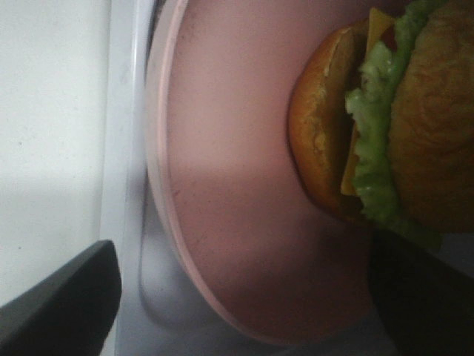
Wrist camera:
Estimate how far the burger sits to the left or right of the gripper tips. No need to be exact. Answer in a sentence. To be in line with the burger, the fingertips should slide 5 cm to the right.
